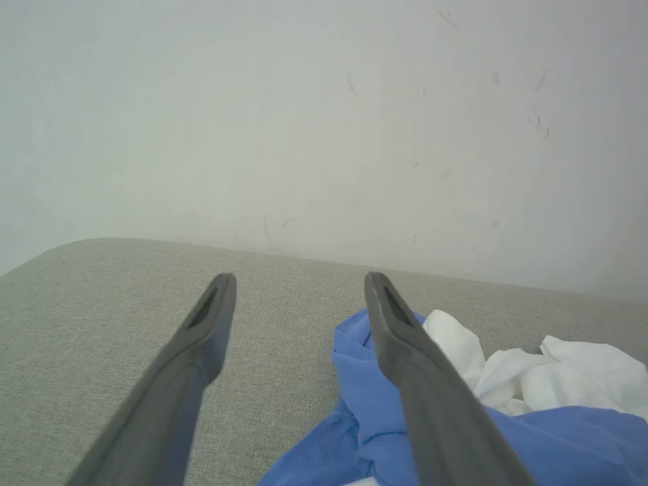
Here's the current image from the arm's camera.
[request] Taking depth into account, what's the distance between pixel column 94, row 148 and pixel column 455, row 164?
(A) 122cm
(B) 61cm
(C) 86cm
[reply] B
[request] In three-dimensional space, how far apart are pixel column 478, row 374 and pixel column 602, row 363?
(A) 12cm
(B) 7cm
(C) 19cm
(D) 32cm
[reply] A
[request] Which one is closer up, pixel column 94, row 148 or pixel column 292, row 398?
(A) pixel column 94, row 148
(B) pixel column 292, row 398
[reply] B
